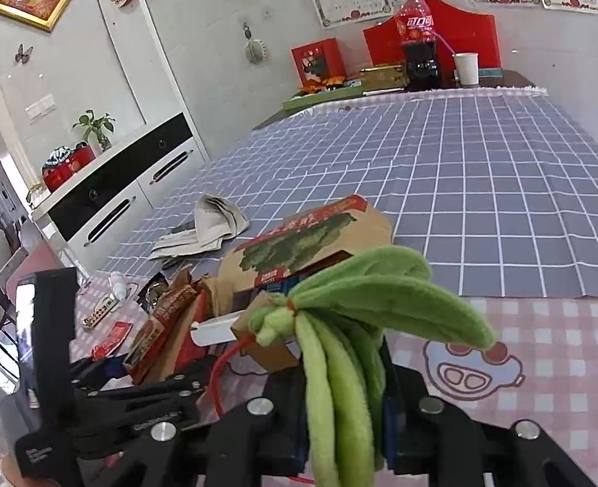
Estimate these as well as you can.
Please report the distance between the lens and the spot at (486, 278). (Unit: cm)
The camera is 21.6 cm from the spot at (486, 278).
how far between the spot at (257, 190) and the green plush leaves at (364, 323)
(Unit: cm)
Roughly 43.4 cm in a straight line.
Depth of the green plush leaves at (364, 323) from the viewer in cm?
Roughly 9.6 cm from the viewpoint.
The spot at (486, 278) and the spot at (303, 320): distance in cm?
Straight line: 18.7 cm.
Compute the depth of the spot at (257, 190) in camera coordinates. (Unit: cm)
Roughly 50.7 cm from the viewpoint.
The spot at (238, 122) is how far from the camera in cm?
The depth is 146.5 cm.
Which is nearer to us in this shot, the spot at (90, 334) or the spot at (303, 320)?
The closer one is the spot at (303, 320).
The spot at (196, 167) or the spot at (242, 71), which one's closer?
It looks like the spot at (242, 71) is nearer.
